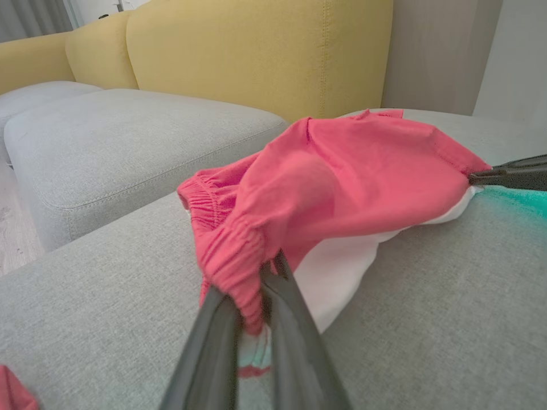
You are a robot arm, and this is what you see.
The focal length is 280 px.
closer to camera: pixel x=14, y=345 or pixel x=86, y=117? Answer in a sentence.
Pixel x=14, y=345 is in front.
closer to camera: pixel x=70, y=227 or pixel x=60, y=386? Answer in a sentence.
Pixel x=60, y=386 is in front.
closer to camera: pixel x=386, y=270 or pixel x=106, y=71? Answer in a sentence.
Pixel x=386, y=270 is in front.
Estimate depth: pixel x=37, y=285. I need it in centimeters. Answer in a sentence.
I'd estimate 20.8 centimetres.
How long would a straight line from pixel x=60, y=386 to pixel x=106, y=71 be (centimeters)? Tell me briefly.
Straight line: 178.3 centimetres.
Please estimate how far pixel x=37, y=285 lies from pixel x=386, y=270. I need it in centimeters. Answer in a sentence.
It's about 27.1 centimetres.
